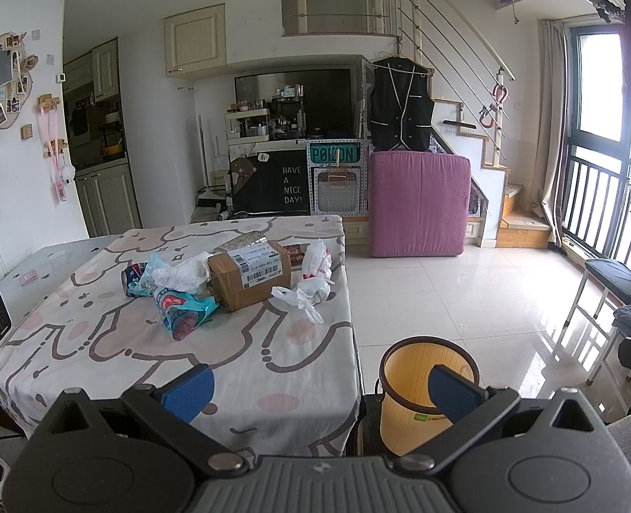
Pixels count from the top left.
Question: distance camera the table at (244, 348)
I need it in mm. A rough figure will do. Say it as you would aloud.
Answer: Four hundred forty-two millimetres

Question: distance camera the teal snack wrapper at (178, 309)
I need it in mm. A rough figure will do. Say it as you would aloud.
Answer: Four hundred fifty-eight millimetres

Question: distance camera the pink mattress at (418, 205)
I need it in mm. A rough figure will do. Say it as you would aloud.
Answer: Two thousand one hundred fifty-nine millimetres

Question: distance camera the spot at pixel (437, 123)
I need it in mm. A rough figure will do. Say it as you would aloud.
Answer: Two thousand eighty-three millimetres

Question: distance camera the brown cardboard parcel at (249, 275)
I need it in mm. A rough figure will do. Say it as you would aloud.
Answer: Five hundred thirteen millimetres

Question: distance camera the spot at pixel (346, 115)
I need it in mm. A rough figure will do. Say it as you would aloud.
Answer: Two thousand four hundred eighty-six millimetres

Question: depth of the spot at pixel (145, 371)
I need it in mm. A rough figure will do. Say it as you would aloud.
Answer: Four hundred millimetres

